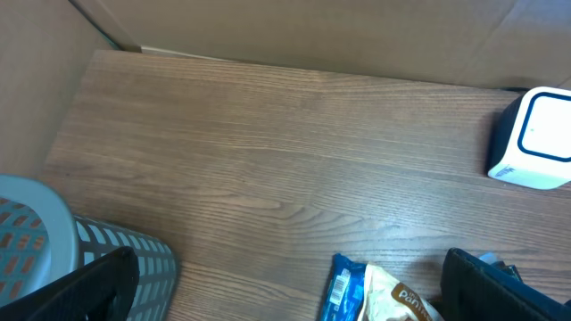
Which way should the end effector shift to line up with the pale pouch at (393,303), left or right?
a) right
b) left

a

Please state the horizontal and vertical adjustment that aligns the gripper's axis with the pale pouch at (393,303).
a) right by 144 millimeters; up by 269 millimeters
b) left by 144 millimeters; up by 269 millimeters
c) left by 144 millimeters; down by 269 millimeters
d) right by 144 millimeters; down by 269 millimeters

d

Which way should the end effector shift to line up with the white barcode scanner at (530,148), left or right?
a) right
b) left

a

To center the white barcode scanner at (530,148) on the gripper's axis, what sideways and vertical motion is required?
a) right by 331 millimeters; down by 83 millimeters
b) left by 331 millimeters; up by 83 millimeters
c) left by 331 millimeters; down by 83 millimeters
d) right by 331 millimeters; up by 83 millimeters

a

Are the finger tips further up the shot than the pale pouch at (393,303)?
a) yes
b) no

a

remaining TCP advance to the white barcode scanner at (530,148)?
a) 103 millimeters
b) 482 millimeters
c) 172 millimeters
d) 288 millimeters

d

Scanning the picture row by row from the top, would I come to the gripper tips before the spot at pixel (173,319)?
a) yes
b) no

a

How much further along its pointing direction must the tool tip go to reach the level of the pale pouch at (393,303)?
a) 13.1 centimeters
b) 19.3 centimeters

b

